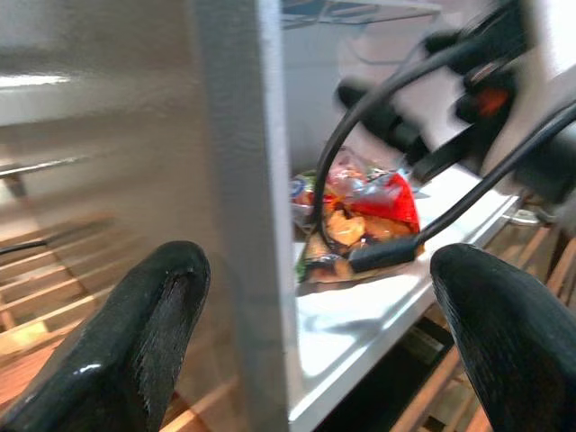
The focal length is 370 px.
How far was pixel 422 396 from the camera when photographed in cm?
22.9

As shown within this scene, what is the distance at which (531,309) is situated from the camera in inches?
2.56

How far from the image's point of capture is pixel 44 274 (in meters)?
0.370

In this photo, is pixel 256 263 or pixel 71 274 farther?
pixel 71 274

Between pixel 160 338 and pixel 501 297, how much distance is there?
0.067 metres

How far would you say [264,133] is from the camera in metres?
0.102

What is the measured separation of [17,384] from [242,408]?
181mm

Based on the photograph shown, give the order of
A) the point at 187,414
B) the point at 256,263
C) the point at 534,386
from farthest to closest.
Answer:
1. the point at 187,414
2. the point at 256,263
3. the point at 534,386

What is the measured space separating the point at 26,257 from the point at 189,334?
1.354ft

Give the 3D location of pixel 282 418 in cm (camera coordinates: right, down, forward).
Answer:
(-0.4, 9.2, 16.8)

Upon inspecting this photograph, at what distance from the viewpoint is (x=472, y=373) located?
0.079 metres

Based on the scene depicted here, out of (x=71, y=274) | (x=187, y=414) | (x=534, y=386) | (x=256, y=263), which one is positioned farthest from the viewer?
(x=71, y=274)

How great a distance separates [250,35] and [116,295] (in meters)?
0.068

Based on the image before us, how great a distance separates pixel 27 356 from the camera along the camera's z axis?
0.267 m

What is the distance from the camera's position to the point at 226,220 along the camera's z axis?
0.123m

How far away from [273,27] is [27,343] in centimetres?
30.9

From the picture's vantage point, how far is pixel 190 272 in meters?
0.086

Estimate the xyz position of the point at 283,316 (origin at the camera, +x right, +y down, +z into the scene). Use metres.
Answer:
(-0.003, 0.036, 0.134)

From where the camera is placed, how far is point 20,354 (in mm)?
269

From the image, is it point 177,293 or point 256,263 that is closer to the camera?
point 177,293

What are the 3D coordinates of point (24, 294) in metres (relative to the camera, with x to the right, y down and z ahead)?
(-0.252, 0.073, 0.344)

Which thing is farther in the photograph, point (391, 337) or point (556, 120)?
point (391, 337)
